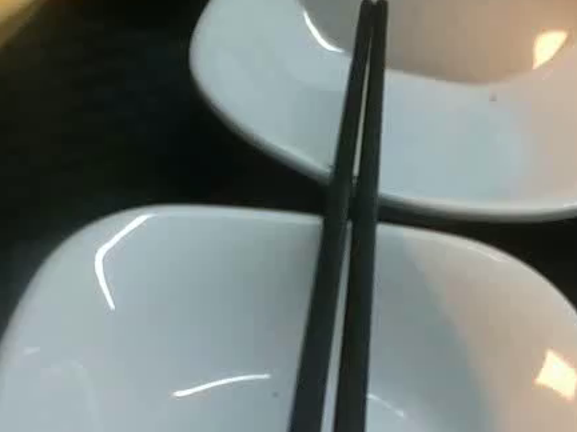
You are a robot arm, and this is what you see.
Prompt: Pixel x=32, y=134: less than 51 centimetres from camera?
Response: yep

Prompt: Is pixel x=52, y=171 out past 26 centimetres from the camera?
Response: yep

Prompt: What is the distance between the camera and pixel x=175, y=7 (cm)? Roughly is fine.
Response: About 40 centimetres.

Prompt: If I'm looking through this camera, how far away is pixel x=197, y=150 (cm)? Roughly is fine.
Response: I'd say 34 centimetres.

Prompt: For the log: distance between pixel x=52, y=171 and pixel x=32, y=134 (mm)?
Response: Best guess: 17 millimetres.

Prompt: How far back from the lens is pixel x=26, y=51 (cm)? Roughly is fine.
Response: Its depth is about 37 centimetres.

